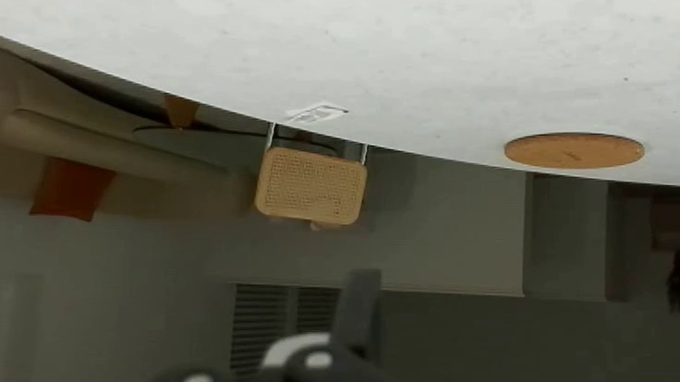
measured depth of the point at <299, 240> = 620.2 centimeters.
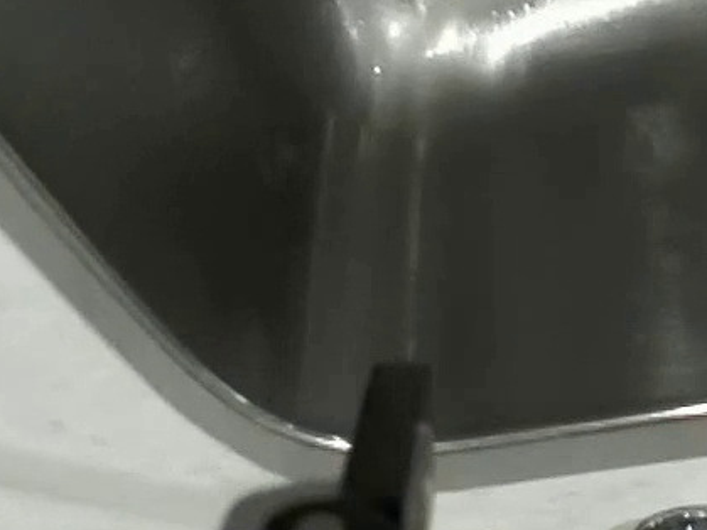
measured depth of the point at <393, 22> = 59.5 centimeters.
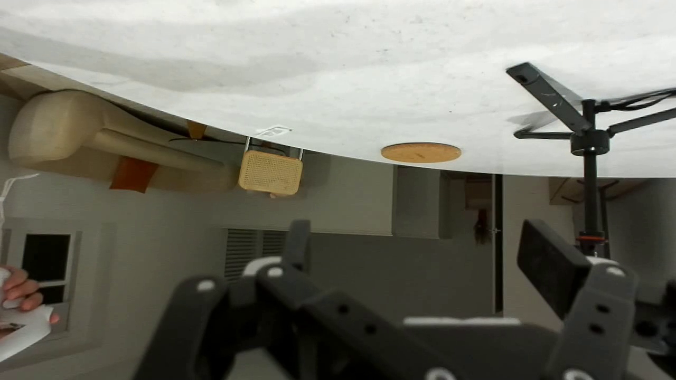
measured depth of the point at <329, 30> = 39.6 centimeters.
